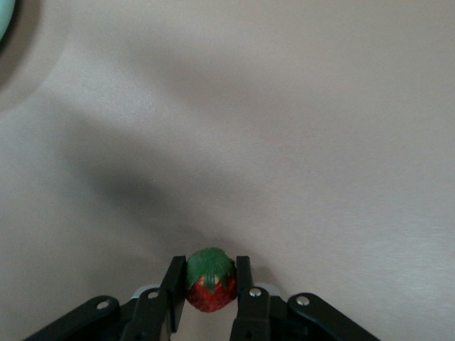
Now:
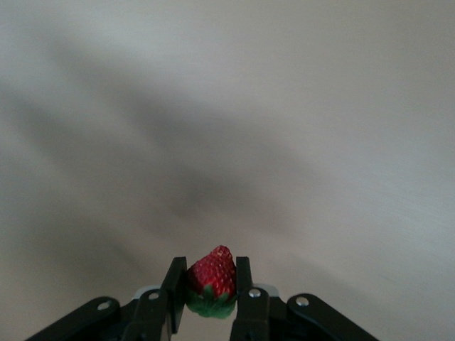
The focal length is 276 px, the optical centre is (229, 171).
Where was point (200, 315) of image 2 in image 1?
moved
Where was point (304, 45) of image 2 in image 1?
out of view
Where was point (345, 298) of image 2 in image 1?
out of view
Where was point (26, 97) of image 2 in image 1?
[133, 132]
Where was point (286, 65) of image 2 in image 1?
out of view
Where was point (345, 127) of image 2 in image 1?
out of view
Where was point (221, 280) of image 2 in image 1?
moved
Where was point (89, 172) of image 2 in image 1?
[247, 247]
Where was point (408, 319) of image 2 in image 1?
out of view
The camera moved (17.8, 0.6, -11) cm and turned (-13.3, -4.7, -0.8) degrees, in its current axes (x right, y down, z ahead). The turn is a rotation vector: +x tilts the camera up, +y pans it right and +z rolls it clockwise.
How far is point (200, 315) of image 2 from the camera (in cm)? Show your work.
Same point in image 1: it moved, so can't triangulate
Depth by eye ≈ 13.9 cm
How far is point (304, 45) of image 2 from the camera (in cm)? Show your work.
Same point in image 1: out of view, so can't triangulate
Depth by eye ≈ 23.3 cm
